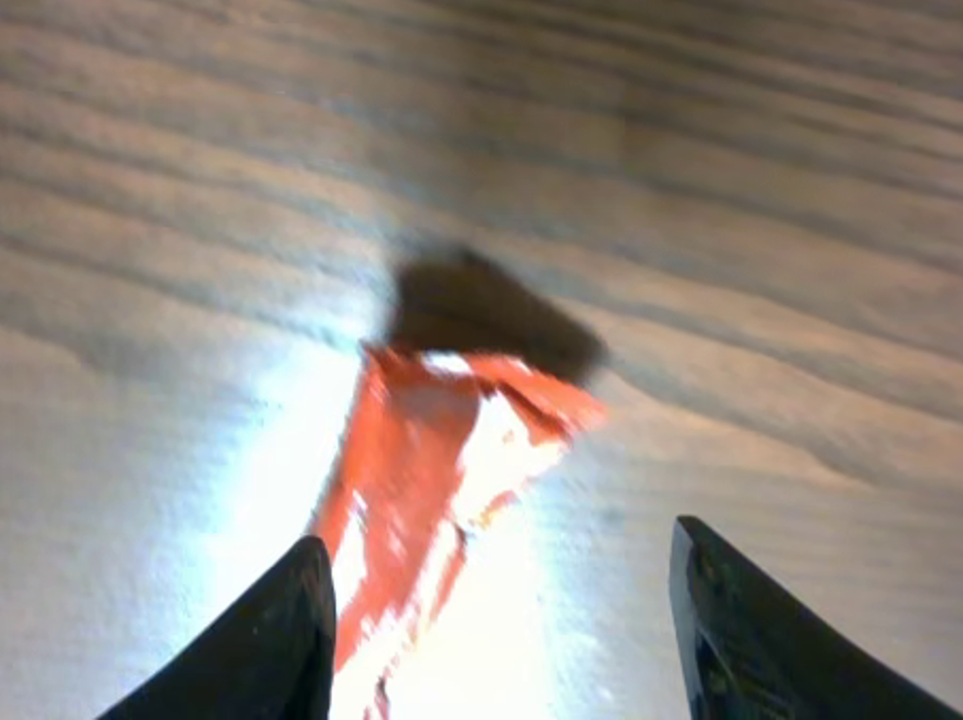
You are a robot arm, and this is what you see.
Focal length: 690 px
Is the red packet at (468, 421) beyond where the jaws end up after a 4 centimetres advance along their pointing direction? Yes.
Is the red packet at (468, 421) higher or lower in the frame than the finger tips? Higher.
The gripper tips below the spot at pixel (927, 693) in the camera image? No.
